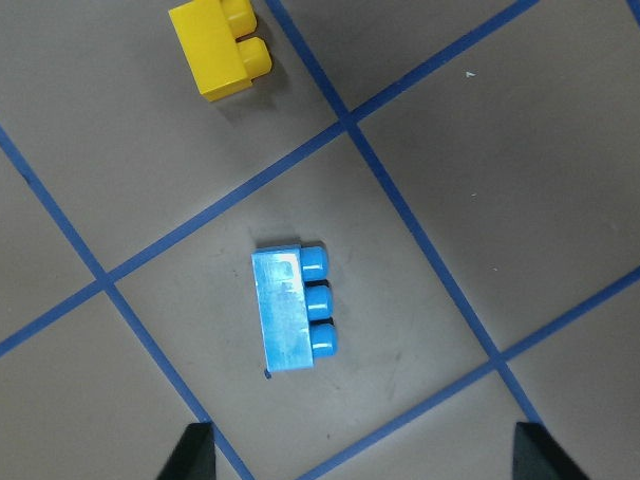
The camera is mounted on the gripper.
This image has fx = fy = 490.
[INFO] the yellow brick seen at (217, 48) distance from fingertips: 298 mm.
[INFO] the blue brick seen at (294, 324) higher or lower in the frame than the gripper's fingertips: Higher.
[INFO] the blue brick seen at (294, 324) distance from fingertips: 224 mm.
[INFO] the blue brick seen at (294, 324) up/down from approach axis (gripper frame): Down 20 mm.
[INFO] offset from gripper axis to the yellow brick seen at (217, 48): Left 95 mm, up 184 mm.
